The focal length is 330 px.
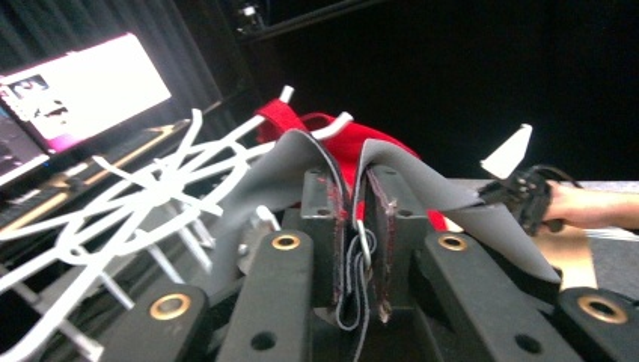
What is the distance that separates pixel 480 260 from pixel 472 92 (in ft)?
4.356

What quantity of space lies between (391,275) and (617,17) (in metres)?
1.317

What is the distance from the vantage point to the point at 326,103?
1.523 meters

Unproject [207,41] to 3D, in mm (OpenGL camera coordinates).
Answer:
(-510, 636, -1478)

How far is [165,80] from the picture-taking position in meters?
2.290

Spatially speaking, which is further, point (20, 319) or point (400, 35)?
point (20, 319)

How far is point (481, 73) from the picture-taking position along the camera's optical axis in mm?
1178

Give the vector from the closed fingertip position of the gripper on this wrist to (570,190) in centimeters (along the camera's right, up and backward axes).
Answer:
(35.1, -0.6, -35.3)

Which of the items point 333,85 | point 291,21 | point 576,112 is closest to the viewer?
point 576,112

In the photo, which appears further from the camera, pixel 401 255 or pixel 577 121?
pixel 577 121

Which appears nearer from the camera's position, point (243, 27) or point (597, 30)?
point (597, 30)

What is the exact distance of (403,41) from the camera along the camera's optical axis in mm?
1230

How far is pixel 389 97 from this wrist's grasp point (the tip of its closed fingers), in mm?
1340

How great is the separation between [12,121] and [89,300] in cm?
112.4

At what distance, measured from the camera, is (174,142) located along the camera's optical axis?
1.296 meters

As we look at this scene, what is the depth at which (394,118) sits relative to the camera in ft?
4.640

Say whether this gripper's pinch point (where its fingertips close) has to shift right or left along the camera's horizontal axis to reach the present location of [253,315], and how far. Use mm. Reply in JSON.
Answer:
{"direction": "left", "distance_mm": 20}

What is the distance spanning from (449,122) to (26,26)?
86.10 inches

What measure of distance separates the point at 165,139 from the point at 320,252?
133.7 centimetres

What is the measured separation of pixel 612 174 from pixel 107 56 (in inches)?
84.43

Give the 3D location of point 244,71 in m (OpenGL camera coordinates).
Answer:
(-0.344, 0.505, -1.503)

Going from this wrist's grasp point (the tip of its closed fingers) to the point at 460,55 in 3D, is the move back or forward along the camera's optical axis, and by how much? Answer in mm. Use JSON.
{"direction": "forward", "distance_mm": 1062}

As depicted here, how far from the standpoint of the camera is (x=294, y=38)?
140.2cm

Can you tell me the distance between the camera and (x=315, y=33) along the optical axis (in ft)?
4.440

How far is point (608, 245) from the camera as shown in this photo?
1167 mm

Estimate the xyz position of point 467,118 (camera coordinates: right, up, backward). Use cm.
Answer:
(58.3, 24.8, -128.3)

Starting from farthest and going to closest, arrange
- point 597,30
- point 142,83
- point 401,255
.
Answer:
1. point 142,83
2. point 597,30
3. point 401,255
